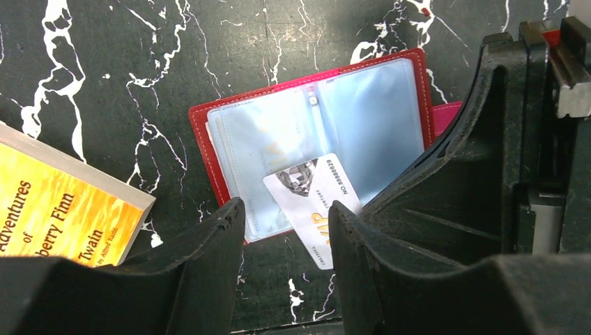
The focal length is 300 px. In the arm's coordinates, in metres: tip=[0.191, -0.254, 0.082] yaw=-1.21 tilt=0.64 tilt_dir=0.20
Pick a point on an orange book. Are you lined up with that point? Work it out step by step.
Orange book: pixel (74, 213)
Spot straight below the gripper: (277, 177)
Gap right in the image ≈ -0.127 m
Gap up in the image ≈ -0.017 m
Image right, in the arm's axes = (cos(yaw), sin(yaw)) = (cos(-1.21), sin(-1.21)) = (0.353, -0.936)
Image up, in the arm's axes = (-sin(yaw), cos(yaw)) = (0.936, 0.353)
Move = gap right × image right + gap up × image up = -0.127 × (0.353, -0.936) + (-0.017) × (0.936, 0.353) = (-0.061, 0.113) m
Target = tip + move = (0.191, -0.254) + (-0.061, 0.113) = (0.130, -0.141) m
Length of the move = √((-0.061)² + 0.113²) = 0.128 m
Lined up (within 0.02 m)? 0.128 ≥ 0.02, so no
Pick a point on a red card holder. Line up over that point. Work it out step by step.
Red card holder: pixel (415, 55)
Spot straight below the gripper: (277, 177)
Gap right in the image ≈ 0.094 m
Gap up in the image ≈ 0.079 m
Image right, in the arm's axes = (cos(yaw), sin(yaw)) = (cos(-1.21), sin(-1.21)) = (0.353, -0.936)
Image up, in the arm's axes = (-sin(yaw), cos(yaw)) = (0.936, 0.353)
Move = gap right × image right + gap up × image up = 0.094 × (0.353, -0.936) + 0.079 × (0.936, 0.353) = (0.107, -0.060) m
Target = tip + move = (0.191, -0.254) + (0.107, -0.060) = (0.298, -0.314) m
Length of the move = √(0.107² + (-0.060)²) = 0.123 m
Lined up to begin with (within 0.02 m)? 0.123 ≥ 0.02, so no
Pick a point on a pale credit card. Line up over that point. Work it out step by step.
Pale credit card: pixel (313, 184)
Spot straight below the gripper: (277, 177)
Gap right in the image ≈ 0.024 m
Gap up in the image ≈ -0.005 m
Image right, in the arm's axes = (cos(yaw), sin(yaw)) = (cos(-1.21), sin(-1.21)) = (0.353, -0.936)
Image up, in the arm's axes = (-sin(yaw), cos(yaw)) = (0.936, 0.353)
Move = gap right × image right + gap up × image up = 0.024 × (0.353, -0.936) + (-0.005) × (0.936, 0.353) = (0.004, -0.024) m
Target = tip + move = (0.191, -0.254) + (0.004, -0.024) = (0.195, -0.278) m
Length of the move = √(0.004² + (-0.024)²) = 0.024 m
Lined up to begin with (within 0.02 m)? 0.024 ≥ 0.02, so no
